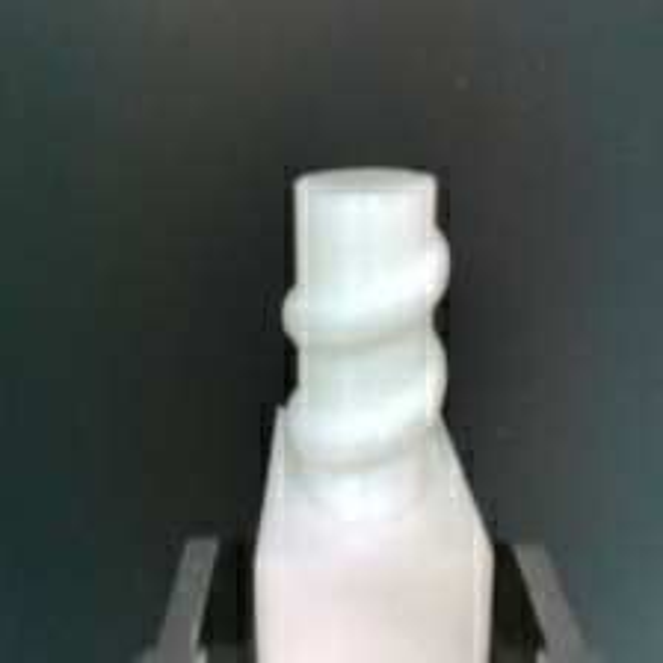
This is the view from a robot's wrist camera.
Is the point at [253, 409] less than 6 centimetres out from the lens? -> no
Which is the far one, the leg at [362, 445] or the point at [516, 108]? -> the point at [516, 108]
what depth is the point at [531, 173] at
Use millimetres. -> 99 millimetres
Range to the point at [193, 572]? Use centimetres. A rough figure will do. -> 8 centimetres
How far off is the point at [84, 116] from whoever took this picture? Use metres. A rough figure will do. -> 0.11 metres
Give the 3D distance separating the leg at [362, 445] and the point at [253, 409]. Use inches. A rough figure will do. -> 2 inches
